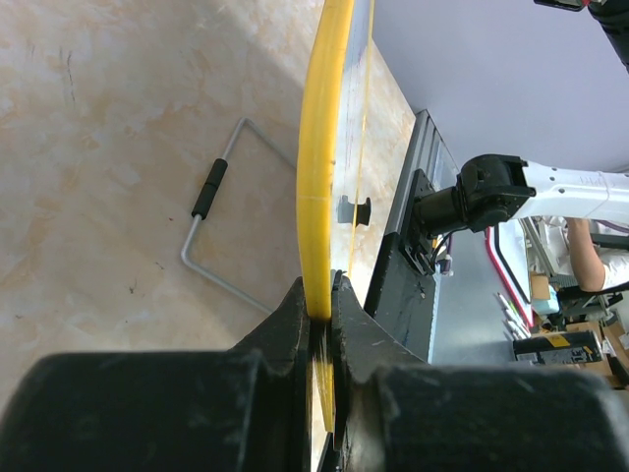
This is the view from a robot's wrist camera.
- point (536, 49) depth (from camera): 66.0 centimeters.
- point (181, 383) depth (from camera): 3.2 centimeters.
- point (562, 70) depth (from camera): 67.5 centimeters.
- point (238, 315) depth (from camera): 27.1 centimeters.
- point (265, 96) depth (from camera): 37.0 centimeters.
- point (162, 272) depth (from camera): 23.5 centimeters.
